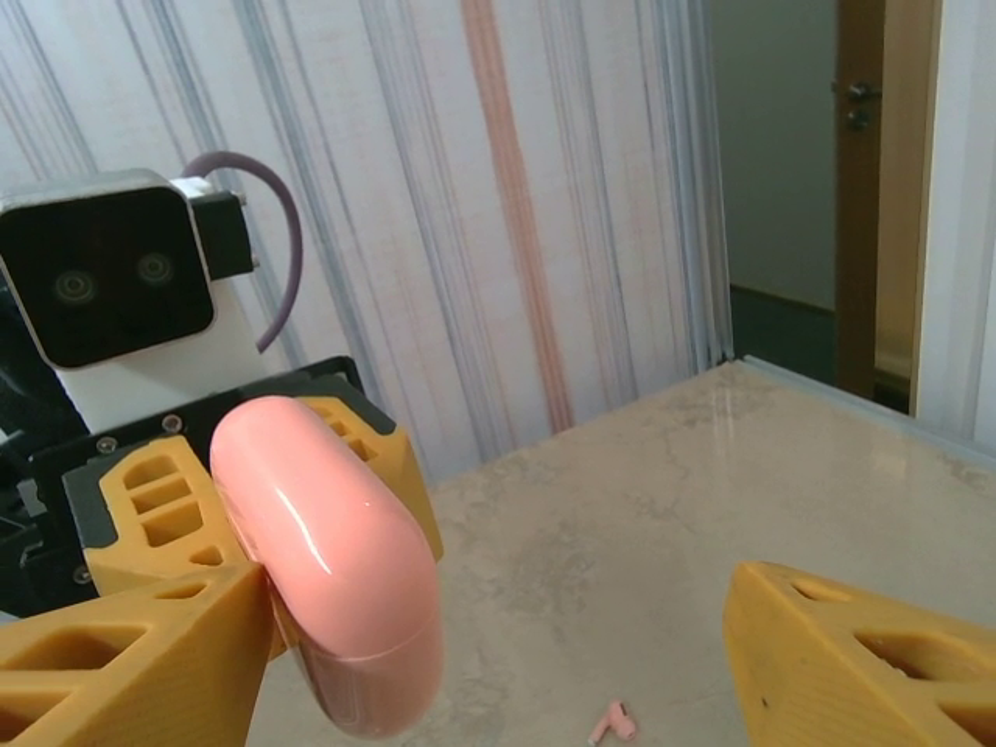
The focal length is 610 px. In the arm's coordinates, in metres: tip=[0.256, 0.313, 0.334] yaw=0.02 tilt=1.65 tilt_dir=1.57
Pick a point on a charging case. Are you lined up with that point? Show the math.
Charging case: pixel (335, 562)
Going straight down, the gripper lands: below the image
Error right in the image ≈ -0.020 m
Error up in the image ≈ -0.006 m, ignoring height (the point only appears above the landing spot because of the viewpoint)
Image right, in the arm's axes = (cos(yaw), sin(yaw)) = (cos(0.02), sin(0.02)) = (1.000, 0.020)
Image up, in the arm's axes = (-sin(yaw), cos(yaw)) = (-0.020, 1.000)
Move = error right × image right + error up × image up = -0.020 × (1.000, 0.020) + (-0.006) × (-0.020, 1.000) = (-0.020, -0.006) m
New position = tip + move = (0.256, 0.313) + (-0.020, -0.006) = (0.236, 0.307) m
Distance to move = √((-0.020)² + (-0.006)²) = 0.021 m
Lined up (within 0.02 m)? 0.021 ≥ 0.02, so no
